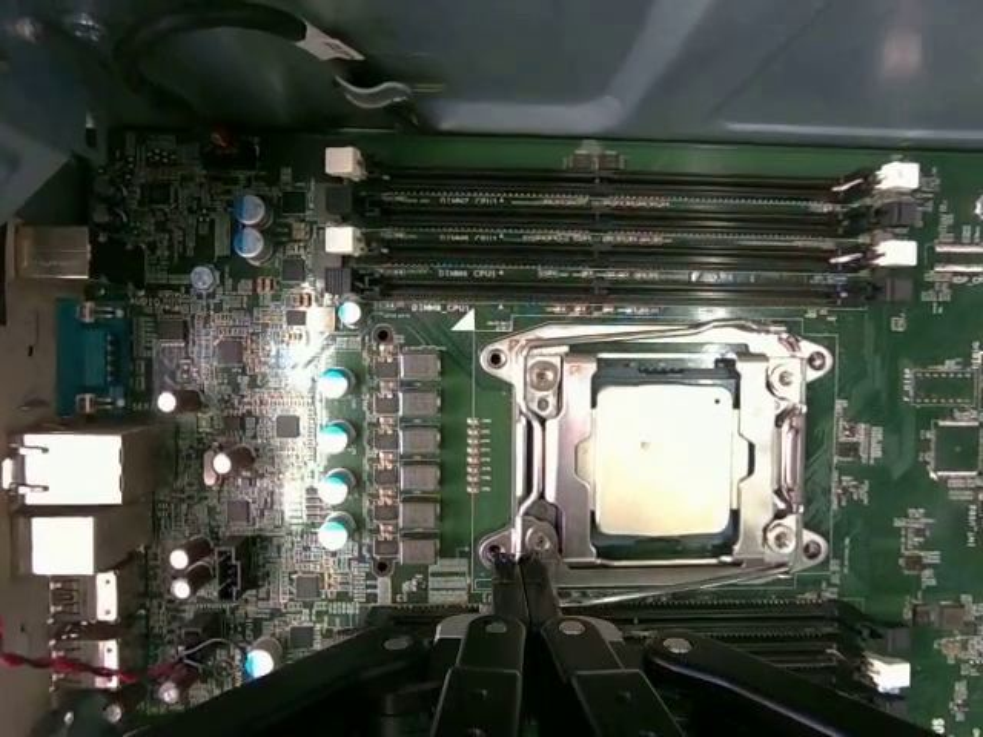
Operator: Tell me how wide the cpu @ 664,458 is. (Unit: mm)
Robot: approximately 41 millimeters
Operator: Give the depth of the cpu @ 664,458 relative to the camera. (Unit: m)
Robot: approximately 0.172 meters
